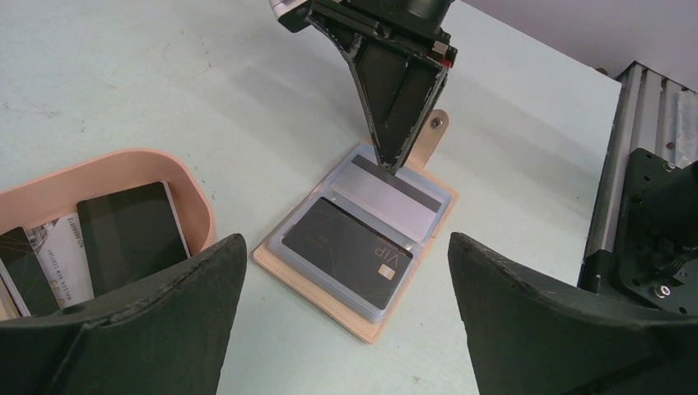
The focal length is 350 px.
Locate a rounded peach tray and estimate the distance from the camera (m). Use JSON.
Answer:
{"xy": [202, 213], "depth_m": 0.229}

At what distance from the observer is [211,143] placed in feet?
0.981

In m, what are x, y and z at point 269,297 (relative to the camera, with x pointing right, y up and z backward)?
(-0.055, -0.067, -0.240)

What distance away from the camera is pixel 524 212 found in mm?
325

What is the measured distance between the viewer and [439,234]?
29.5 centimetres

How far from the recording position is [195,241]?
0.239 m

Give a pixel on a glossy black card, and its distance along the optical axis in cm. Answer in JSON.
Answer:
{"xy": [346, 243], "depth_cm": 25.9}

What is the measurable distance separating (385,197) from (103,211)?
8.01 inches

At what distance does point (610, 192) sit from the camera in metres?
0.356

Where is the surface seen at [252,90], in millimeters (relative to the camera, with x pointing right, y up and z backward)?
(-96, 105, -342)

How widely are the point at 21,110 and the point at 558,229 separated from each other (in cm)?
46.7

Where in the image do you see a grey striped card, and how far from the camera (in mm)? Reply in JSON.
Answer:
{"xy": [391, 197], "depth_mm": 294}

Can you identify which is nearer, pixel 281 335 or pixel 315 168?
pixel 281 335

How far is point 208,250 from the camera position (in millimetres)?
119

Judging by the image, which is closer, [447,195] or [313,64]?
[447,195]

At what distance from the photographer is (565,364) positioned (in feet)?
0.226

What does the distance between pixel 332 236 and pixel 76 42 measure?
31.1 cm

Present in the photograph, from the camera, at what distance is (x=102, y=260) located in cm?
21.8

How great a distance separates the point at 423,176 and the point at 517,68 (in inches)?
9.98

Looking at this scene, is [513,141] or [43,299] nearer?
[43,299]
